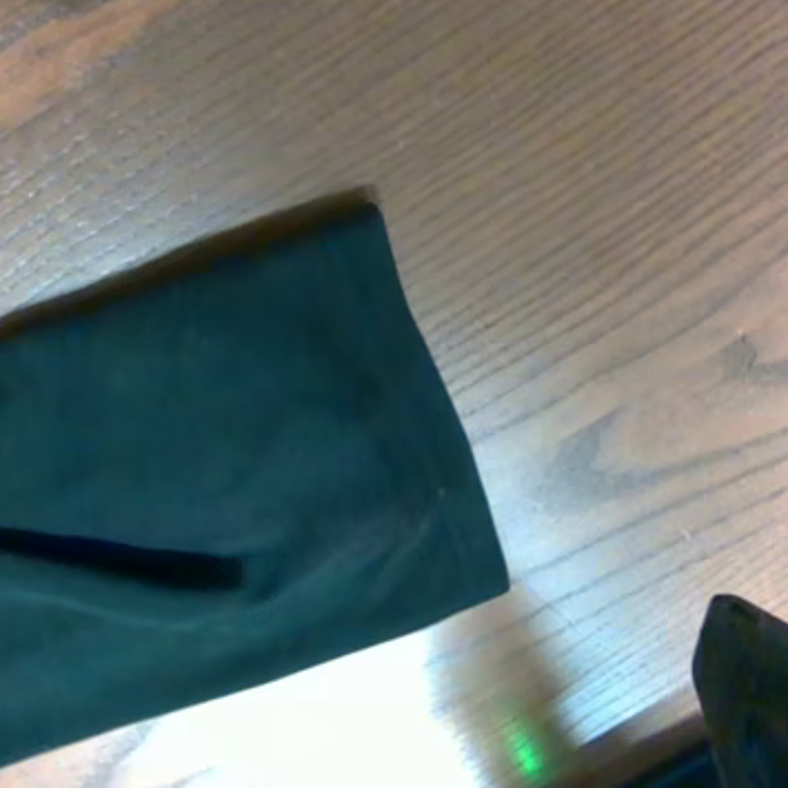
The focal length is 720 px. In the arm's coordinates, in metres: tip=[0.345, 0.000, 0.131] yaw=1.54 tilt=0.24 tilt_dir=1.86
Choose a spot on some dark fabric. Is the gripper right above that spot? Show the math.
Dark fabric: pixel (178, 467)
Going straight down, the gripper lands at: (240, 341)
Offset right in the image ≈ -0.022 m
Offset up in the image ≈ -0.043 m
Image right, in the arm's axes = (cos(yaw), sin(yaw)) = (cos(1.54), sin(1.54)) = (0.031, 1.000)
Image up, in the arm's axes = (-sin(yaw), cos(yaw)) = (-1.000, 0.031)
Move = offset right * image right + offset up * image up = -0.022 * (0.031, 1.000) + (-0.043) * (-1.000, 0.031) = (0.042, -0.023) m
Target = tip + move = (0.345, 0.000) + (0.042, -0.023) = (0.387, -0.023) m
Length of the move = sqrt(0.042^2 + (-0.023)^2) = 0.048 m
Lined up (within 0.02 m)? 0.048 >= 0.02, so no
